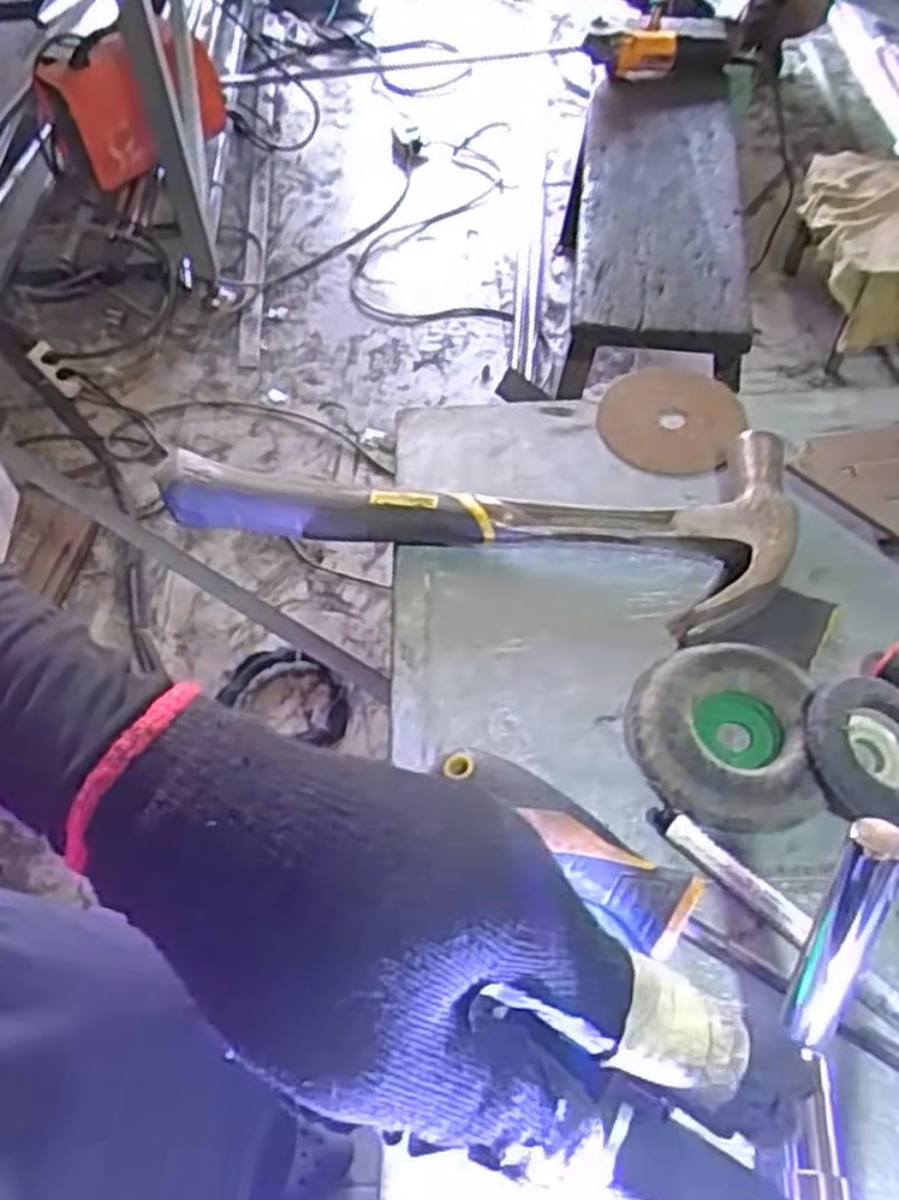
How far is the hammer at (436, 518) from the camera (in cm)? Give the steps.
Opposite edges: (175, 522), (791, 501)
Actual size across the view: about 31.8 cm
Size in the image = sqrt((791 - 175)^2 + (522 - 501)^2) = 616 px
Focal length: about 920 px
Depth = focal length * actual size / size in the image = 920 * 31.8 / 616 = 47.5 cm
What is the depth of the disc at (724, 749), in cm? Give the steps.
Opposite edges: (625, 738), (804, 738)
Actual size across the view: about 7.8 cm
Size in the image = 804 - 625 = 179 px
Depth = focal length * actual size / size in the image = 920 * 7.8 / 179 = 40.1 cm
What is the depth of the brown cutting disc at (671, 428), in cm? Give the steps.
Opposite edges: (595, 423), (747, 423)
Actual size across the view: about 8.7 cm
Size in the image = 747 - 595 = 152 px
Depth = focal length * actual size / size in the image = 920 * 8.7 / 152 = 52.7 cm
